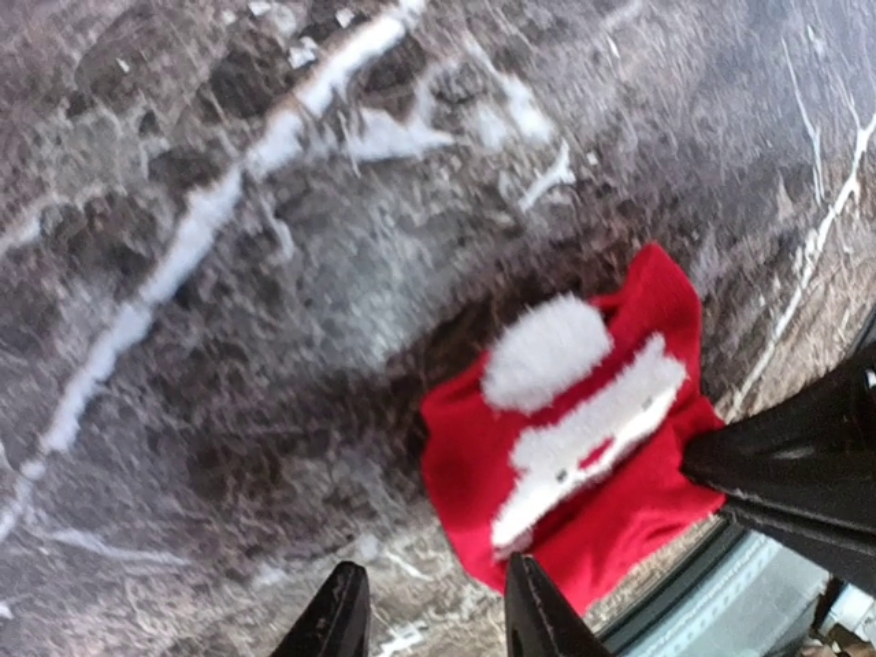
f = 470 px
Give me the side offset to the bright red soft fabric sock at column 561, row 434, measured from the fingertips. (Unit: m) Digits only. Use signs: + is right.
0.030
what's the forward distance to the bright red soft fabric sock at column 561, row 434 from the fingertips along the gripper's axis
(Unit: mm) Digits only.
26
